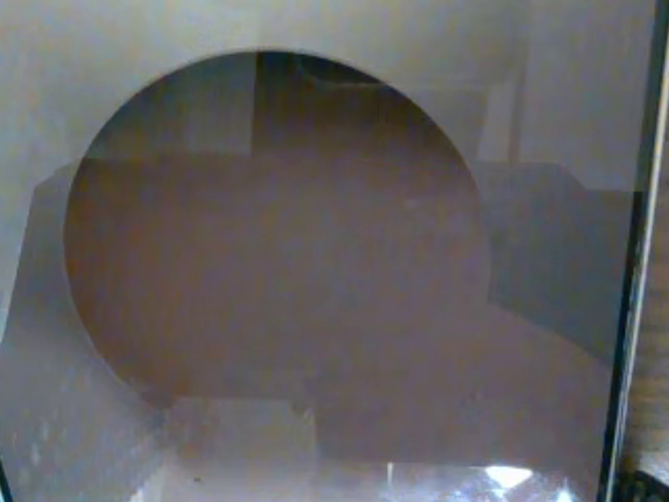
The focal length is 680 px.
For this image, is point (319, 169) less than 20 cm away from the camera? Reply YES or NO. YES
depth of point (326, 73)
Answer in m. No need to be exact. 0.07 m
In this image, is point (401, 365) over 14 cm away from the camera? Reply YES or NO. NO
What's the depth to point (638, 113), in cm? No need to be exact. 7 cm
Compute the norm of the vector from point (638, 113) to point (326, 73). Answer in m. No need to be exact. 0.03 m
